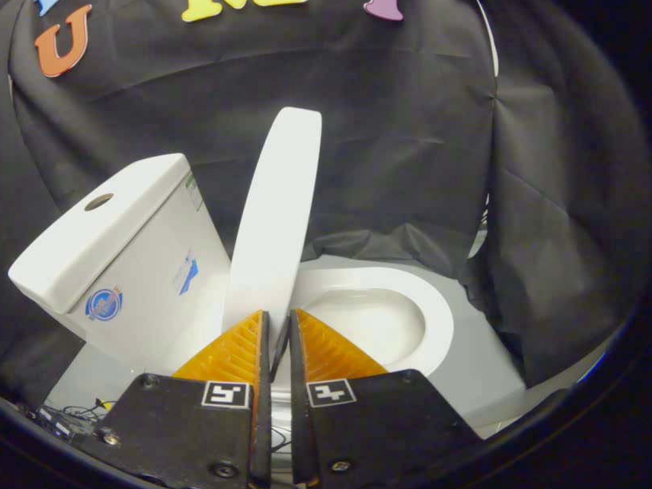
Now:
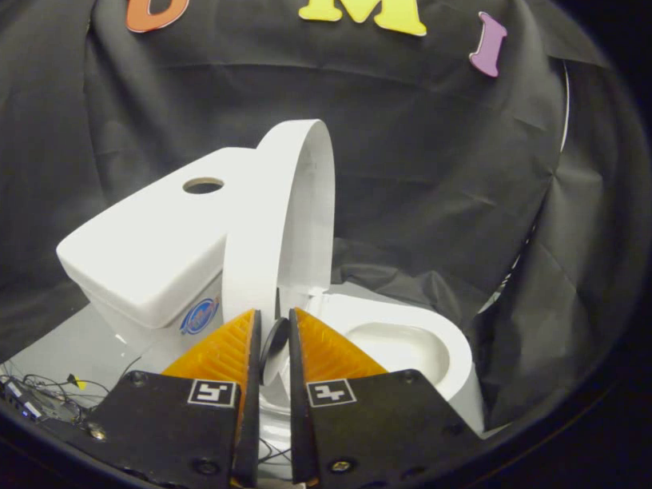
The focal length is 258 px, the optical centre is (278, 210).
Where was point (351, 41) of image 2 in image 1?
[239, 27]
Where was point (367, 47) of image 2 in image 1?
[256, 28]
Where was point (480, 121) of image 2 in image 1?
[399, 65]
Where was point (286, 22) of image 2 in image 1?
[174, 29]
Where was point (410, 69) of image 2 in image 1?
[306, 36]
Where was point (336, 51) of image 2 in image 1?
[228, 41]
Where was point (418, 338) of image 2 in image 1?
[390, 297]
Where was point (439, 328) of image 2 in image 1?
[408, 283]
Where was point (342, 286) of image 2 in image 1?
[319, 260]
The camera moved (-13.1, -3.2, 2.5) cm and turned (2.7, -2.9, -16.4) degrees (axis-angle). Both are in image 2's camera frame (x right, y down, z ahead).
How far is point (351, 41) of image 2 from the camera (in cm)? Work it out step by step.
Match in image 1: (239, 27)
Lens distortion: too large to triangulate
Depth by eye ≈ 59.7 cm
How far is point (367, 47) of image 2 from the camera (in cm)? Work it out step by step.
Match in image 1: (256, 28)
Lens distortion: too large to triangulate
Depth by eye ≈ 60.1 cm
